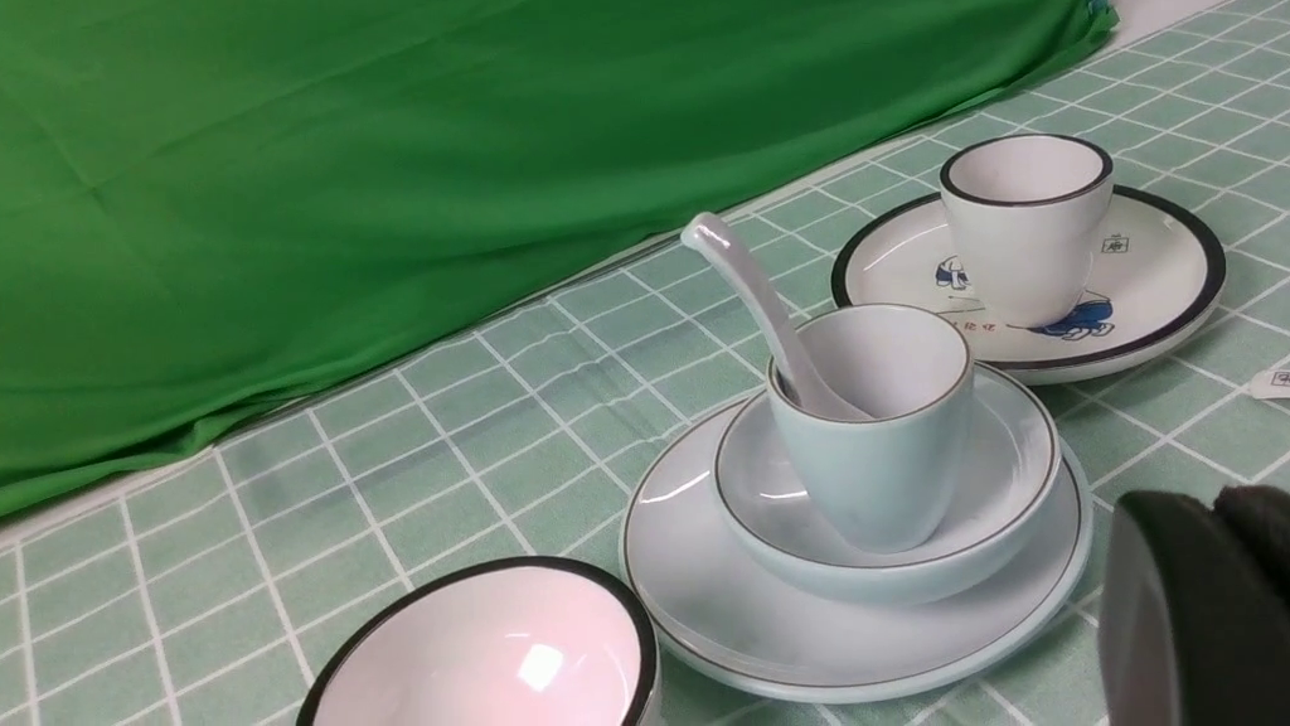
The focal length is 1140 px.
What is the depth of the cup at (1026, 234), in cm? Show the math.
True size ≈ 9.4 cm
Endpoints: (1026, 134), (1026, 327)
Size in pixels = 327 − 134 = 193 px
Distance from the camera = focal length × true size / size in pixels = 1140 × 9.4 / 193 = 55.5 cm
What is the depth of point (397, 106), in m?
0.605
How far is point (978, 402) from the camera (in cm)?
45.0
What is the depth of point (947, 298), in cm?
58.5
